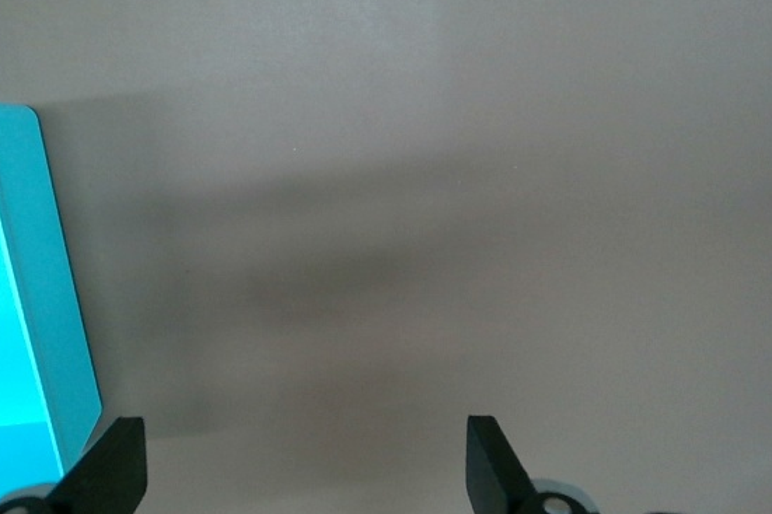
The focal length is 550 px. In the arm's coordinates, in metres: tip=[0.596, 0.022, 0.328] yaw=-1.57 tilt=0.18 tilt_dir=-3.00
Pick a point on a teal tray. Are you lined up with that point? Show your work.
Teal tray: at (45, 283)
Going straight down, the gripper lands at: (320, 193)
Offset right in the picture ≈ -0.224 m
Offset up in the picture ≈ -0.055 m
Picture right, in the arm's axes = (cos(yaw), sin(yaw)) = (cos(-1.57), sin(-1.57)) = (0.001, -1.000)
Picture up, in the arm's axes = (-sin(yaw), cos(yaw)) = (1.000, 0.001)
Move = offset right × picture right + offset up × picture up = -0.224 × (0.001, -1.000) + (-0.055) × (1.000, 0.001) = (-0.055, 0.224) m
Goal = tip + move = (0.596, 0.022) + (-0.055, 0.224) = (0.541, 0.246) m
Distance to move = √((-0.055)² + 0.224²) = 0.231 m
Lined up (within 0.02 m)? 0.231 ≥ 0.02, so no
